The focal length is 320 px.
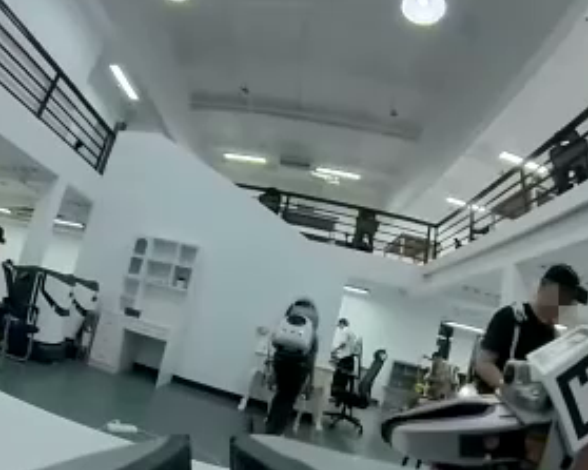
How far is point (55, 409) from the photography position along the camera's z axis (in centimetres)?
171.5

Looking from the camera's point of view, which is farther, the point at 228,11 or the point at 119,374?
the point at 228,11

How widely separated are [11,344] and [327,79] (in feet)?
21.62

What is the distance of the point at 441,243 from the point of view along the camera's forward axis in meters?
6.03

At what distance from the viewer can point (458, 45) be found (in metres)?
4.80

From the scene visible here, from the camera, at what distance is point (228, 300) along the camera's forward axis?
13.140 feet

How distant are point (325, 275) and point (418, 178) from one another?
14.004 feet

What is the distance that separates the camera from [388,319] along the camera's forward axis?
601.7 centimetres

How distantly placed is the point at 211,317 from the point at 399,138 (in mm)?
5685

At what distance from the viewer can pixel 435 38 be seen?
15.774 feet

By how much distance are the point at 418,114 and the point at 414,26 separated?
205.0 centimetres

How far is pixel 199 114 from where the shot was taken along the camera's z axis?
7308mm

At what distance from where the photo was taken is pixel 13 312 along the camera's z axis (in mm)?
2315

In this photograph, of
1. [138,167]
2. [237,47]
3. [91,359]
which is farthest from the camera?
[237,47]

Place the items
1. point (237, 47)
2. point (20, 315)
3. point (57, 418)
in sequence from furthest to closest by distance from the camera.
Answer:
1. point (237, 47)
2. point (20, 315)
3. point (57, 418)

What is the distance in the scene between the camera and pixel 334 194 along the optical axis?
8.21m

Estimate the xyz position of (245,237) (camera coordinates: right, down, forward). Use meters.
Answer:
(-0.649, 0.020, 4.315)

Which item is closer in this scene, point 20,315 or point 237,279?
point 20,315

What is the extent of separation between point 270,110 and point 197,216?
383.7 centimetres

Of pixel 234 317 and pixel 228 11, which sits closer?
pixel 234 317

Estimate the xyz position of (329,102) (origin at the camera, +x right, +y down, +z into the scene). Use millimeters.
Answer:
(799, -2733, 6619)

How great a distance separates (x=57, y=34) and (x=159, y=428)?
16.098ft

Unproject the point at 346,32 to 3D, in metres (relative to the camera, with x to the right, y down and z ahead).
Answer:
(0.976, -3.292, 5.010)
